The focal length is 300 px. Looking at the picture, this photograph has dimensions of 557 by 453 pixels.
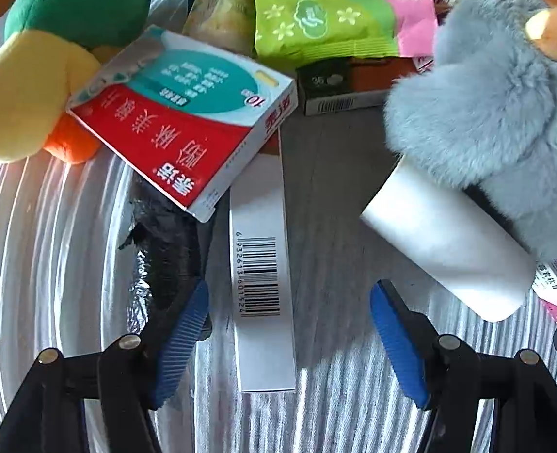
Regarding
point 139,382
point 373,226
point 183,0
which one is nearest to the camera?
point 139,382

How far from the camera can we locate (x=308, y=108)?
160 mm

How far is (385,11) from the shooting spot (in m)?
0.117

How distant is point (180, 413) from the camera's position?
0.119 meters

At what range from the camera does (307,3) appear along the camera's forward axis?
0.122 meters

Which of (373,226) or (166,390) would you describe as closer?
(166,390)

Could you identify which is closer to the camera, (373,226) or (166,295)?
(166,295)

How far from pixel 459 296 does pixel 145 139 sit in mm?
169

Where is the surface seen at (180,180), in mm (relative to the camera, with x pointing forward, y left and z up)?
(113, 39, 18)

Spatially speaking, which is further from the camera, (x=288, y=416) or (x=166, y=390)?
(x=288, y=416)

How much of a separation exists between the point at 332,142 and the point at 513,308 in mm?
135

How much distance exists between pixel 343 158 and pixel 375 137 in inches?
1.04

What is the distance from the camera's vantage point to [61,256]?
13.5 cm

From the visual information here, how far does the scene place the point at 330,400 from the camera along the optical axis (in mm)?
127

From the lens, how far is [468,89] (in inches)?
3.64

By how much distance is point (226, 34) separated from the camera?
0.147 m

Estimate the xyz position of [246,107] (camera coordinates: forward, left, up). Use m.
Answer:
(0.123, 0.014, 0.052)

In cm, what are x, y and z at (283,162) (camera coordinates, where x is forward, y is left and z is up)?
(15.8, -0.3, 3.4)

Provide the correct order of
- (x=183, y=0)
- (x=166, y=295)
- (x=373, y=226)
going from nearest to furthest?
(x=166, y=295), (x=373, y=226), (x=183, y=0)

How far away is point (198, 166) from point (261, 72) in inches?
2.23

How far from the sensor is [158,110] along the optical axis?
123 mm

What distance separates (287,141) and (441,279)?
111mm

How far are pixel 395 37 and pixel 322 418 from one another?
196 mm
